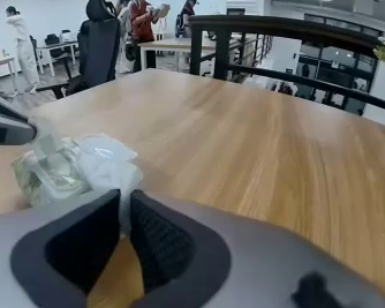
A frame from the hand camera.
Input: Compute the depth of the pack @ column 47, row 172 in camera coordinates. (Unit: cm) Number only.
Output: 15.6
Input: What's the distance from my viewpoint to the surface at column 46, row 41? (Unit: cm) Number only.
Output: 321.1
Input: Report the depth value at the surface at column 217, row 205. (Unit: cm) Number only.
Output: 25.9
